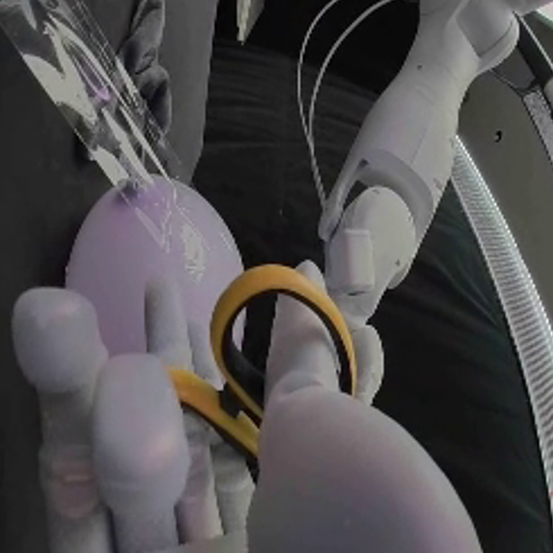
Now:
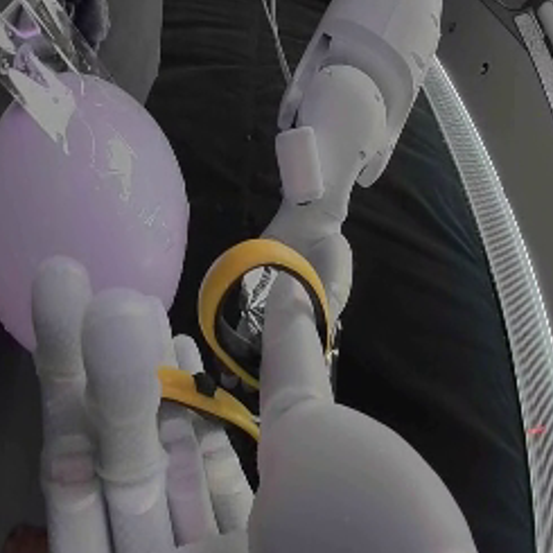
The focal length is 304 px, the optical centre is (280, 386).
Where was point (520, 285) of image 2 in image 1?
[540, 347]
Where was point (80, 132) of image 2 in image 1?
[175, 231]
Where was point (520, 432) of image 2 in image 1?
[544, 494]
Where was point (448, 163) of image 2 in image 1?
[467, 232]
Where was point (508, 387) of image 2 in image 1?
[531, 449]
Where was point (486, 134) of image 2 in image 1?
[503, 200]
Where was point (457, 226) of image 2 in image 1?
[477, 294]
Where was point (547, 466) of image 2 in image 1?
out of view
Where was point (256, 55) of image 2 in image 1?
[286, 132]
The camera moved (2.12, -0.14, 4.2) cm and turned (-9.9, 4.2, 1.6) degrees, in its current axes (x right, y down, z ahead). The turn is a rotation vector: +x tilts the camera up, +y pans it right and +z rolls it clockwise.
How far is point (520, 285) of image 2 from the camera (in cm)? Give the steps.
In image 1: (540, 347)
Lens distortion: too large to triangulate
Depth by eye: about 119.7 cm
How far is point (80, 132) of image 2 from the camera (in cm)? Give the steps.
In image 1: (175, 231)
Lens distortion: too large to triangulate
Depth by eye: about 11.7 cm
